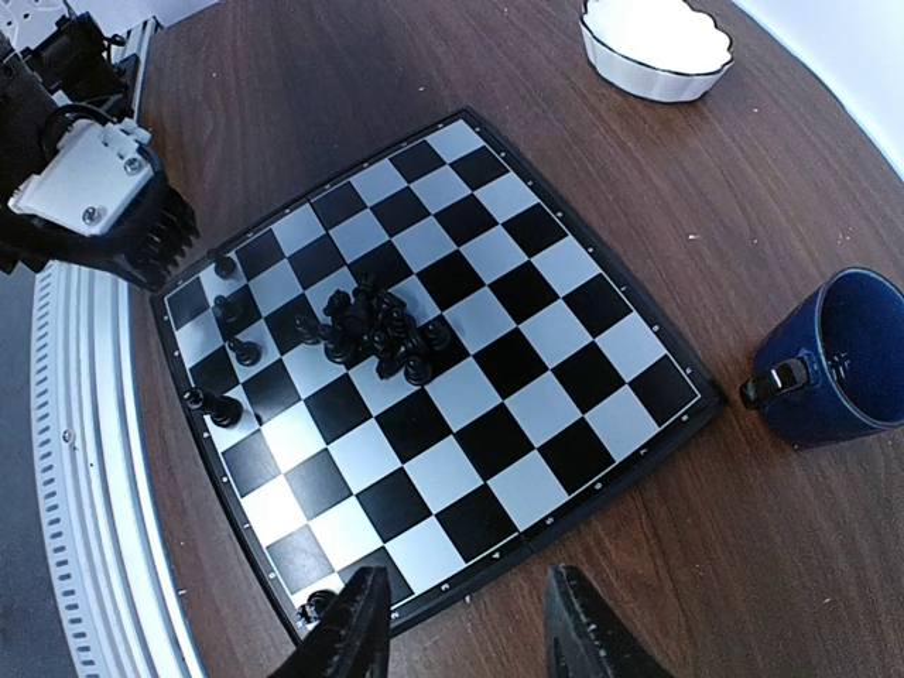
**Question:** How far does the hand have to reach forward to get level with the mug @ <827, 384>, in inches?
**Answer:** 4 in

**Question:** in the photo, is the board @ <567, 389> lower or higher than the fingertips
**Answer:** higher

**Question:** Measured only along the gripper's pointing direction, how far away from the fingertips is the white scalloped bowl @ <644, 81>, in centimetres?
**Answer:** 32 cm

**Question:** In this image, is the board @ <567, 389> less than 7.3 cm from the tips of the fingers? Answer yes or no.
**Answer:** no

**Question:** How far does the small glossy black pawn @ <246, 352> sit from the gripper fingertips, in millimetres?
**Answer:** 228 mm

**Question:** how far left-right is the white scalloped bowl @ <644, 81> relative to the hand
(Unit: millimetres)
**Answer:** 146 mm right

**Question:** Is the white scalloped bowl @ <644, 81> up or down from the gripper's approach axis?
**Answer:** up

